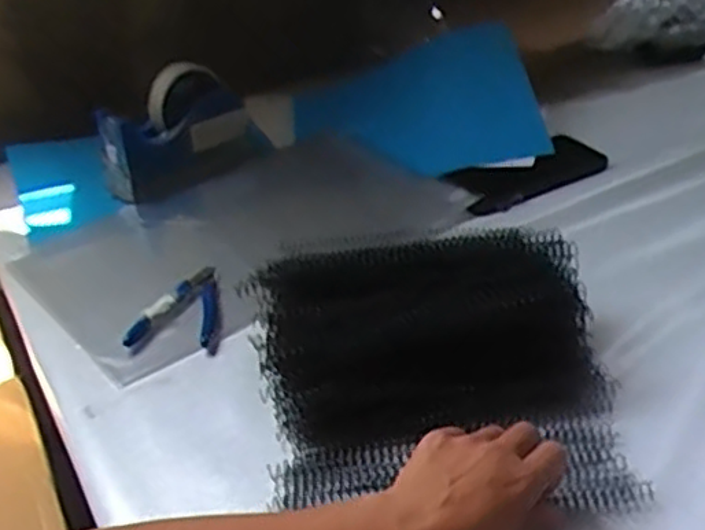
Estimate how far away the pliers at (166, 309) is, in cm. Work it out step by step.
Edges: (123, 336), (219, 336)
Real size across the view ≈ 8.2 cm
Size in pixels = 219 - 123 = 96 px
Focal length ≈ 820 px
Depth = focal length · real size / size in pixels = 820 · 8.2 / 96 = 70.0 cm
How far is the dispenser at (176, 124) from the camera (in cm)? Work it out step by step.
Edges: (106, 183), (249, 114)
Real size across the view ≈ 16.6 cm
Size in pixels = √((249 - 106)² + (183 - 114)²) = 159 px
Depth = focal length · real size / size in pixels = 820 · 16.6 / 159 = 85.6 cm
